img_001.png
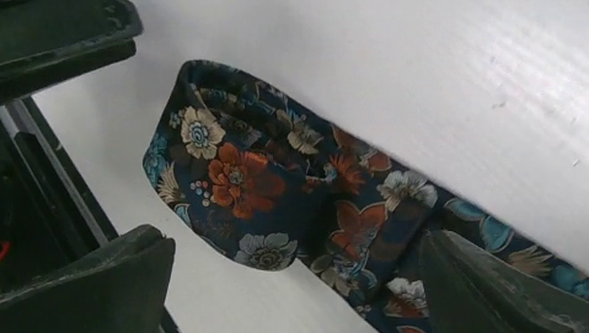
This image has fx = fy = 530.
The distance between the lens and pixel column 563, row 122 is 199 mm.
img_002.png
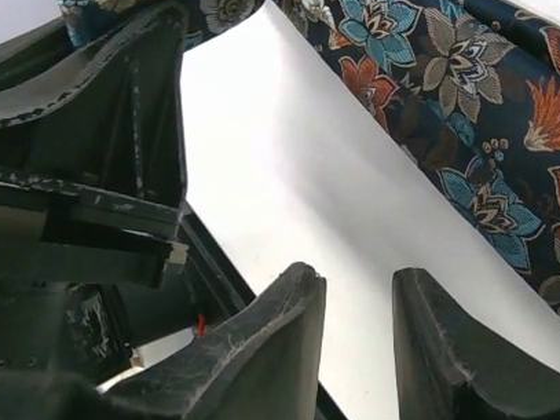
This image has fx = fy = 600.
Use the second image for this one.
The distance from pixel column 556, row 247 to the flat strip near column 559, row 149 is 24 mm.
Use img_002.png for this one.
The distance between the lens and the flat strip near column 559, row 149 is 128 mm.
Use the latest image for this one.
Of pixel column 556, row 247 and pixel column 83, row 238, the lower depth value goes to pixel column 556, row 247.
